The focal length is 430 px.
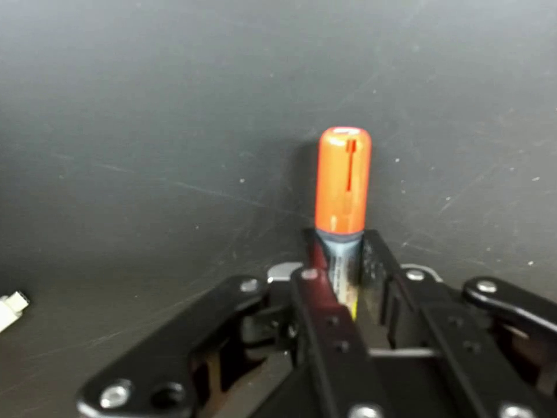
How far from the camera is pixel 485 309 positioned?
11.8 cm

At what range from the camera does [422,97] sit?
171mm

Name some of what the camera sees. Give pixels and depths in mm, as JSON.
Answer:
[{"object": "red-orange cap", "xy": [343, 180], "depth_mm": 152}, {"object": "grey labelled barrel", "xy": [343, 260], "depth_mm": 162}]

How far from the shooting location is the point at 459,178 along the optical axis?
183mm

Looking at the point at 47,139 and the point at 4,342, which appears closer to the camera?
the point at 47,139

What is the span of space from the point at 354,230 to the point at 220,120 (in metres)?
0.068

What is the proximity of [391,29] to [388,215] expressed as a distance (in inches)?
2.94

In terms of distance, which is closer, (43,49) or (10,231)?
(43,49)

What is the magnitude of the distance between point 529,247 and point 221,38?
160mm

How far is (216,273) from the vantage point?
0.191m

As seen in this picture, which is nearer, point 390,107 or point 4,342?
point 390,107

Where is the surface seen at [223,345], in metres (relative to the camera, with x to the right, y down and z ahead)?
(-0.014, 0.035, 0.107)

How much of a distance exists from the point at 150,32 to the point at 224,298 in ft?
0.345

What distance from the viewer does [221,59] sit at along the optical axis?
16.2cm

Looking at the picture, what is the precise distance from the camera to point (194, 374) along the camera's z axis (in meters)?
0.093

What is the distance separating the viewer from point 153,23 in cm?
15.6

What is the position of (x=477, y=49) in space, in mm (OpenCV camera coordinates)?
(76, -61, 166)

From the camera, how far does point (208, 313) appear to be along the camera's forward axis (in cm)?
10.7
